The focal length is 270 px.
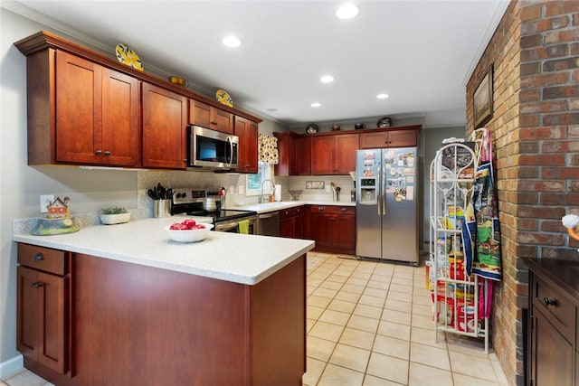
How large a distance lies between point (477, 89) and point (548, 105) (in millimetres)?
1285

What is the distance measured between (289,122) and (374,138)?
69.8 inches

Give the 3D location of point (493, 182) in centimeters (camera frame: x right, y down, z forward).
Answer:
(146, -8, 196)

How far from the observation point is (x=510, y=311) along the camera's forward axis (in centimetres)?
172

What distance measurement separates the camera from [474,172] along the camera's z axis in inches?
84.3

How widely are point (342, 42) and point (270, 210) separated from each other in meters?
2.26

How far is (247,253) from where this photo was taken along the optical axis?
142 centimetres

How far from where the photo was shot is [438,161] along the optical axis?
2289 millimetres

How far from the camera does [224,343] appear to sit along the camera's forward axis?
3.85ft

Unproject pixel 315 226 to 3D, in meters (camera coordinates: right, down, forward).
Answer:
(0.48, 0.63, 5.12)

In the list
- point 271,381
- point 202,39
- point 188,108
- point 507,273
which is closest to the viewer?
point 271,381

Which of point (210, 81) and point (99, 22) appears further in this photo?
point (210, 81)

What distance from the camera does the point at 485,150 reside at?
6.79 feet

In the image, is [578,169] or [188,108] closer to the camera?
[578,169]

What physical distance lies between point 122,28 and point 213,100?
107cm

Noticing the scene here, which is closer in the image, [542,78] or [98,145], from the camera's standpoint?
[542,78]

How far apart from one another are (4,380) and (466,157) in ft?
12.0

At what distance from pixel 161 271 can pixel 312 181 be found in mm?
4630

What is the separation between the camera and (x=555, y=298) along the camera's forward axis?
1.20 meters

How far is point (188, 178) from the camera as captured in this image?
10.8 feet

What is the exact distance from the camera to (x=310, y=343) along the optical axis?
2.22m

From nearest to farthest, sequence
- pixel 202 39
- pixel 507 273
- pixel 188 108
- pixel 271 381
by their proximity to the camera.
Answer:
pixel 271 381 < pixel 507 273 < pixel 202 39 < pixel 188 108

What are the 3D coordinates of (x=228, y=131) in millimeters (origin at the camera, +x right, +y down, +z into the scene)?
(-751, -756, 3365)
